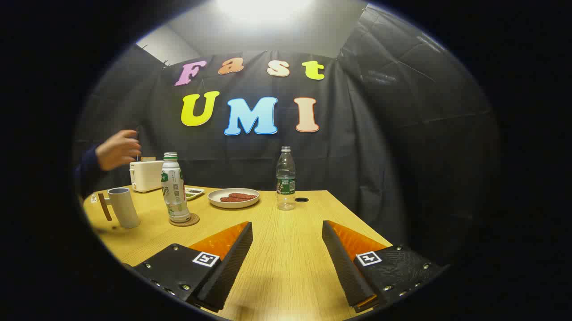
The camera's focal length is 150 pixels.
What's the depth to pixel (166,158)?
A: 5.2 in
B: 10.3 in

B

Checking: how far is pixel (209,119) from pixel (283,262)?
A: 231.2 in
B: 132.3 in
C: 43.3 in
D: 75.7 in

C

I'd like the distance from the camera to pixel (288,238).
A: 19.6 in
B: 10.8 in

B

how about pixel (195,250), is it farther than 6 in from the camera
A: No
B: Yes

A

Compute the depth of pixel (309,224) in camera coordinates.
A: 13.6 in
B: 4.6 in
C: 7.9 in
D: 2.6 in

A

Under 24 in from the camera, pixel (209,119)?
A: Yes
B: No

B

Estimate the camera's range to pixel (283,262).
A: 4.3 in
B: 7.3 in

B

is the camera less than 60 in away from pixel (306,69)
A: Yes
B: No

A

